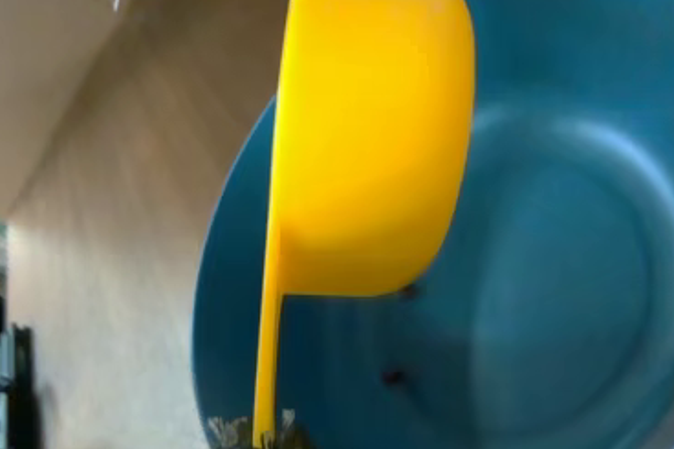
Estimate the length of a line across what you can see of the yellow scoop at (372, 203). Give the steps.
True size ≈ 3.2 cm
Edge pixels: (271, 192), (452, 213)
Size in the image = √((452 - 271)² + (213 - 192)²) = 182 px
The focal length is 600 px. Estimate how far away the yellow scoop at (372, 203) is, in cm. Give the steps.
Distance from the camera = focal length × true size / size in the image = 600 × 3.2 / 182 = 10.5 cm
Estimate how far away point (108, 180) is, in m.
0.65
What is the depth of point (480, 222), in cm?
21.2
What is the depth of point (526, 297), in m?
0.19
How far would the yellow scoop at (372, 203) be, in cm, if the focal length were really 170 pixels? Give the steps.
Distance from the camera = focal length × true size / size in the image = 170 × 3.2 / 182 = 3.0 cm
